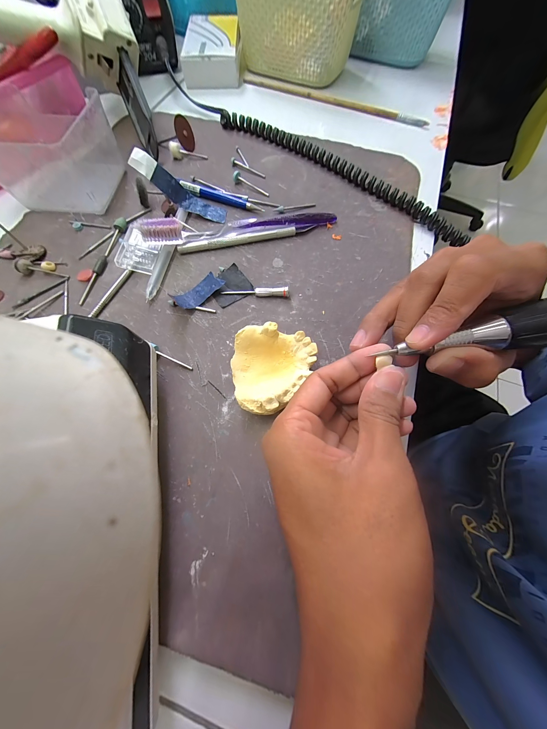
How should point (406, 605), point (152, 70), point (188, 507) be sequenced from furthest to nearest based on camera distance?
1. point (152, 70)
2. point (188, 507)
3. point (406, 605)

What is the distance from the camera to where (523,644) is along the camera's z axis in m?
0.152

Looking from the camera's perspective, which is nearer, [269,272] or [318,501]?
[318,501]

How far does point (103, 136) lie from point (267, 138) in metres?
0.182

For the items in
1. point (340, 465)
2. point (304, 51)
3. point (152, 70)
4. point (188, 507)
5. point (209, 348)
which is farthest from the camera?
point (152, 70)

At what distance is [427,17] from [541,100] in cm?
85.3

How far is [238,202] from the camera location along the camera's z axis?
0.807 feet

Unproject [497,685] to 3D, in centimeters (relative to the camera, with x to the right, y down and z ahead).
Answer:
(14.0, 20.1, 14.6)

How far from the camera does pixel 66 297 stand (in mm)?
203

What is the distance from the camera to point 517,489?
196mm

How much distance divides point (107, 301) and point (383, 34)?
0.568 meters

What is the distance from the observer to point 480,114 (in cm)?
88.7

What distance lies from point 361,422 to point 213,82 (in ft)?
1.691

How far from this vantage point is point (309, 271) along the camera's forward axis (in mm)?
220

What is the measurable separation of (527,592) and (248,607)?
0.173 metres

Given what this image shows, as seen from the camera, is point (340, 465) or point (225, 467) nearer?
point (340, 465)

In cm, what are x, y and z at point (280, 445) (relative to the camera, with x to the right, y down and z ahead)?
(0.3, 3.9, 11.2)

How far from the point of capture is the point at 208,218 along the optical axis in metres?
0.241

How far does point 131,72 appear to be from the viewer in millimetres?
252

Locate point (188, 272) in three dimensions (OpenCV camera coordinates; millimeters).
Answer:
(-79, -85, 217)

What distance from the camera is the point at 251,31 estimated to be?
32.1 centimetres

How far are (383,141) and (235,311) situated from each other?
370 mm

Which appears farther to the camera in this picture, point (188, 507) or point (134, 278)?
point (134, 278)
